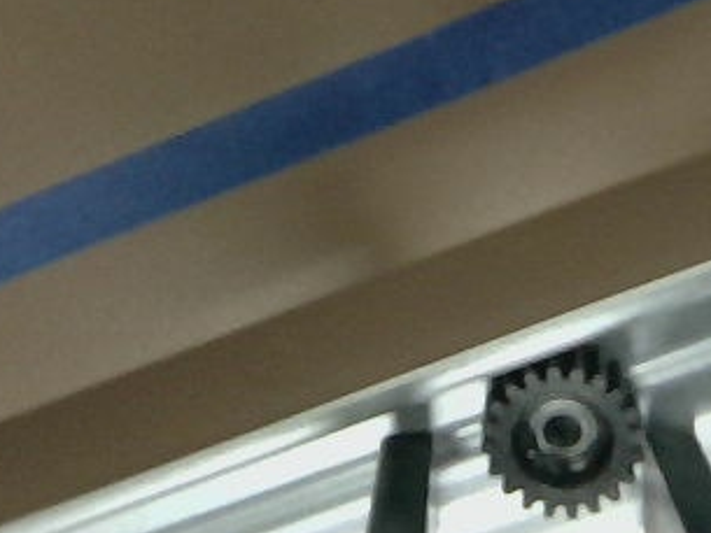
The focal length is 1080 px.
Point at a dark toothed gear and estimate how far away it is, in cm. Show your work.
Pixel: (560, 427)
Opposite edges: (490, 462), (636, 413)
Size in pixels = √((636 - 490)² + (462 - 413)²) = 154 px
Real size ≈ 2.1 cm
Depth = focal length · real size / size in pixels = 1080 · 2.1 / 154 = 14.7 cm
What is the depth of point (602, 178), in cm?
14.6
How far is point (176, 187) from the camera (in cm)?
14.9
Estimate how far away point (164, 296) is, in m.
0.153
